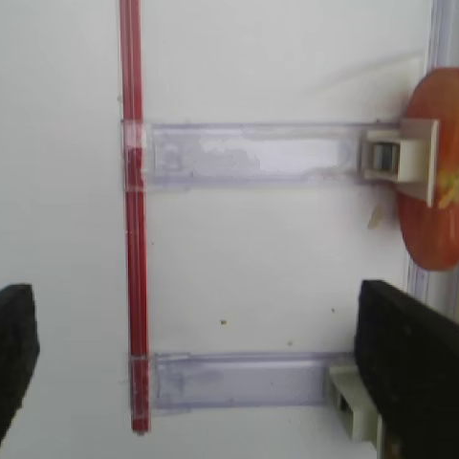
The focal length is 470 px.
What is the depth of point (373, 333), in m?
0.097
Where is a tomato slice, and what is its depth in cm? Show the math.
Location: (436, 231)
Opposite edges: (429, 270), (447, 68)
Apparent size = sqrt((447 - 429)^2 + (270 - 68)^2) = 203 px
Real size ≈ 9.5 cm
Depth = focal length * real size / apparent size = 470 * 9.5 / 203 = 22.0 cm
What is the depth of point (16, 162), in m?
0.260
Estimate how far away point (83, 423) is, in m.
0.295
